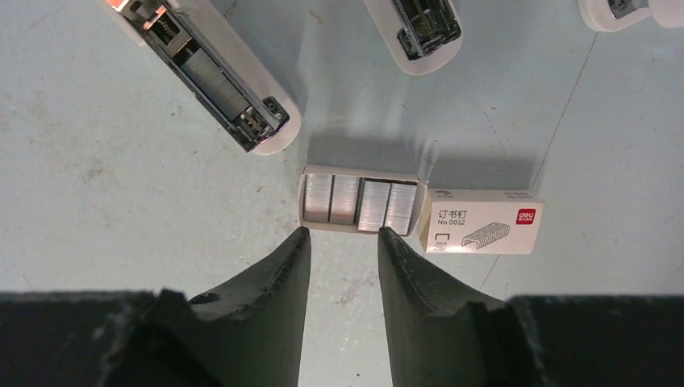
(1) Need the farther of the point at (278, 118) and the point at (226, 207) from the camera. Tell me briefly.
Solution: the point at (226, 207)
(2) Need the farther of the point at (410, 268) and the point at (231, 181) from the camera. Tell me briefly.
Solution: the point at (231, 181)
(3) Need the farther of the point at (128, 77) and the point at (109, 202) from the camera. Tell me briefly.
Solution: the point at (109, 202)
(4) Estimate the camera's range to the point at (342, 223). Report lengths in cm. Tell me briefly.
Solution: The camera is 17.3 cm from the point at (342, 223).
(5) Between the point at (231, 181) and the point at (109, 202), how far is it in cm? Tell me briefly.
Solution: 6.7 cm
